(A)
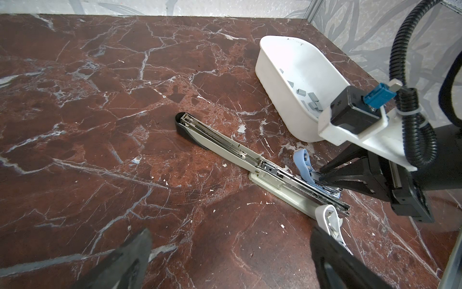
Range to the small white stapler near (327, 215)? Around 0.214 m.
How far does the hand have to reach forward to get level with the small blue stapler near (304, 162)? Around 0.139 m.
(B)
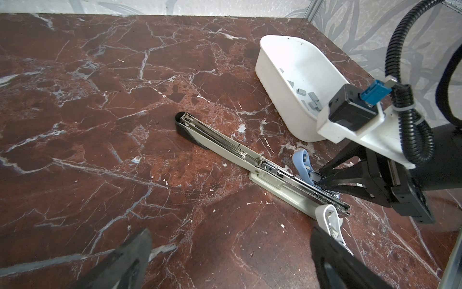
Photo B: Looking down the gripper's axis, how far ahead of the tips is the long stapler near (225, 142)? Around 0.154 m.
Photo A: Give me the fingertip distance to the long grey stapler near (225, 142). Around 0.157 m.
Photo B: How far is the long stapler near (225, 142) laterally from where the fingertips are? 0.005 m left.
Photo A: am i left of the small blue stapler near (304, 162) Yes.
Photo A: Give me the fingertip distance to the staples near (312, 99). Around 0.390 m.
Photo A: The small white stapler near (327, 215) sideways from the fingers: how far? 0.130 m right.
